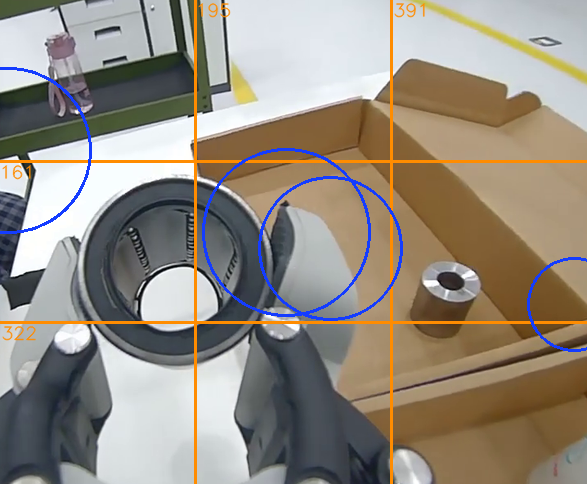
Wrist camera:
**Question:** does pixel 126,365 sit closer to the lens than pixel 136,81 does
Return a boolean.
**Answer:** true

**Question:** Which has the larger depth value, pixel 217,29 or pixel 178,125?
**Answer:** pixel 217,29

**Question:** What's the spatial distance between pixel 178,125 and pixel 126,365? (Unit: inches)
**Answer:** 15.7 inches

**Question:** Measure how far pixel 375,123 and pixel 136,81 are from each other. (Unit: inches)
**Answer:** 35.9 inches

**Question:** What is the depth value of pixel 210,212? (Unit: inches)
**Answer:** 4.3 inches

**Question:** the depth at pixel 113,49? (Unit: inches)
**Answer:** 65.8 inches

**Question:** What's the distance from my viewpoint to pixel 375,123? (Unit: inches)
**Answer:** 18.7 inches

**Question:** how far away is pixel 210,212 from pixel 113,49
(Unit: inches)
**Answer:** 77.8 inches

